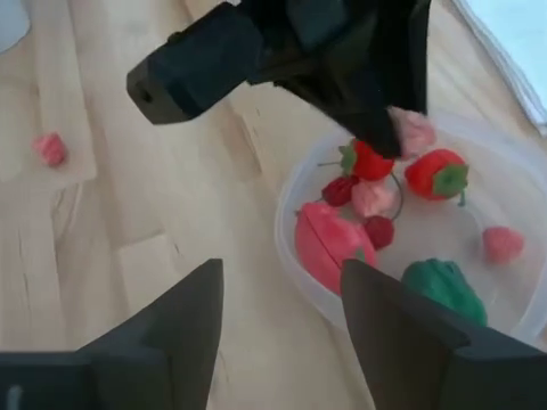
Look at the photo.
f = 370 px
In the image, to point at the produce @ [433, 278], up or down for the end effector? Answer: Down, in the camera frame.
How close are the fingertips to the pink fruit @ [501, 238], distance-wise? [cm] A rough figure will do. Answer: roughly 21 cm
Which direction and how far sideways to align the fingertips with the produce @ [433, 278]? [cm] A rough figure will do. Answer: 10 cm right, approximately.
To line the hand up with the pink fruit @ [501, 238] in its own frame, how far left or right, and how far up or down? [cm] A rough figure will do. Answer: Move 16 cm right and 5 cm down.
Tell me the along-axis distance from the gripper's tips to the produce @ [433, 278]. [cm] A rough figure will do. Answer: Close to 10 cm.
